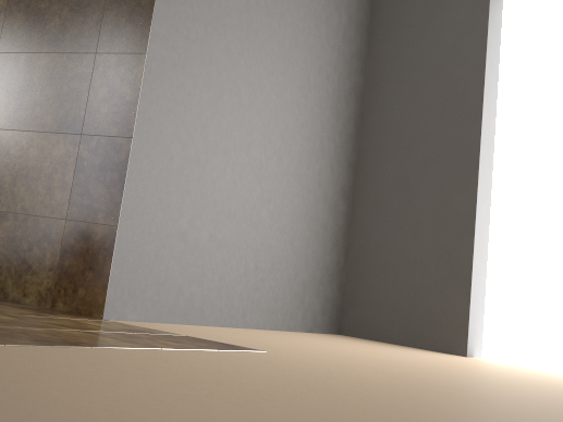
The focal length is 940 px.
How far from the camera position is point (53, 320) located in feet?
10.8

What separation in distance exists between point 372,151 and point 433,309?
0.98 meters

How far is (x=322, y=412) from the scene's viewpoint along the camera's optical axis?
200cm

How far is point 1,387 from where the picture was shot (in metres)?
1.62

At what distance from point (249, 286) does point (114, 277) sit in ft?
3.68

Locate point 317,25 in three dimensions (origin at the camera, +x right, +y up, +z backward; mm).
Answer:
(212, 1042, -5292)

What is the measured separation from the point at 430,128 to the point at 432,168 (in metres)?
0.23

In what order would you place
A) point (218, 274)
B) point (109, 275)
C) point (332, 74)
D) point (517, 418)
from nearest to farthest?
point (517, 418) < point (109, 275) < point (218, 274) < point (332, 74)

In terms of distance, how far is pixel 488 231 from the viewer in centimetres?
581

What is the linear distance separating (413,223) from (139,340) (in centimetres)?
298

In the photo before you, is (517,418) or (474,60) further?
(474,60)

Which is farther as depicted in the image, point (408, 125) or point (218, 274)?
point (408, 125)

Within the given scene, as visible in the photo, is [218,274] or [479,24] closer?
[218,274]

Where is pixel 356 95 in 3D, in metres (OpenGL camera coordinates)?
(0.47, 0.71, -5.86)

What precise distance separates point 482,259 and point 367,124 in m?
1.02

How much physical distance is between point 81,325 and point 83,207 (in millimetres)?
763

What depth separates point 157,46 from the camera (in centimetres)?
392

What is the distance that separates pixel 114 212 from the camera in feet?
12.5

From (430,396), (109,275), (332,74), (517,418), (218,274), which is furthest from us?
(332,74)

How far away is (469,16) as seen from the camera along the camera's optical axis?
18.7ft

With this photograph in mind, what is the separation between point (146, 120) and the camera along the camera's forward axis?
390 cm

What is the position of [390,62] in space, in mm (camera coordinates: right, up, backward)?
(685, 922, -5901)

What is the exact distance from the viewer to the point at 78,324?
3.29 metres
